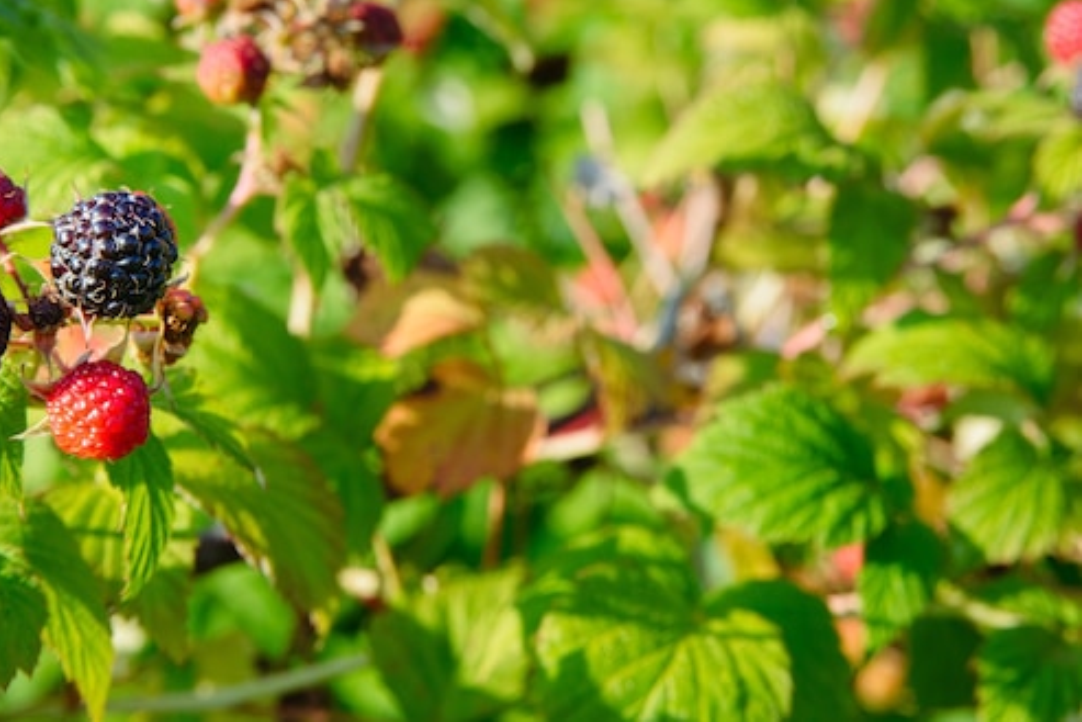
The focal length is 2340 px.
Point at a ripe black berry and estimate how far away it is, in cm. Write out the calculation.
Position in the image: (113, 255)
Edge pixels: (73, 306), (154, 200)
Span in the image = √((154 - 73)² + (306 - 200)²) = 133 px
True span ≈ 1.4 cm
Distance = focal length · true span / span in the image = 2340 · 1.4 / 133 = 24.6 cm
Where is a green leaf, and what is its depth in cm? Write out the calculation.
Position in the image: (786, 470)
Edge pixels: (694, 442), (885, 503)
Span in the image = √((885 - 694)² + (503 - 442)²) = 201 px
True span ≈ 2.7 cm
Distance = focal length · true span / span in the image = 2340 · 2.7 / 201 = 31.4 cm
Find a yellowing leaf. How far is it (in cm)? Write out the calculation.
Position in the image: (459, 431)
Edge pixels: (385, 453), (536, 407)
Span in the image = √((536 - 385)² + (453 - 407)²) = 158 px
True span ≈ 2.3 cm
Distance = focal length · true span / span in the image = 2340 · 2.3 / 158 = 34.1 cm
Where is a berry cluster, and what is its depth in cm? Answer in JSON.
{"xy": [77, 286], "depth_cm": 25.1}
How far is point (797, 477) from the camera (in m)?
0.32
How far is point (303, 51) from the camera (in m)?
0.31
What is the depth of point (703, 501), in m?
0.32
